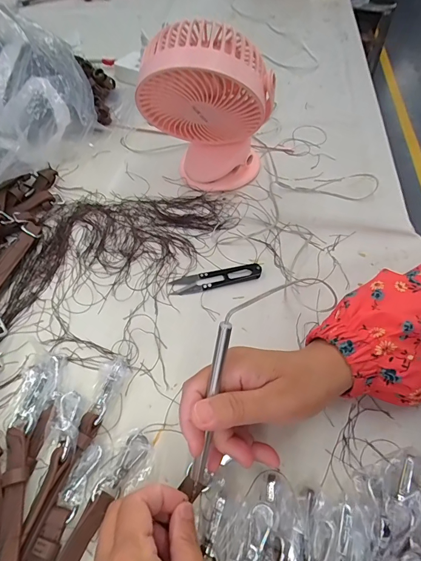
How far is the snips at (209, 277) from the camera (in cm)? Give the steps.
Endpoints: (171, 289), (261, 270)
True size ≈ 10.2 cm
Size in pixels = √((261 - 171)² + (289 - 270)²) = 92 px
Focal length ≈ 350 px
Distance from the camera = focal length × true size / size in pixels = 350 × 10.2 / 92 = 38.8 cm
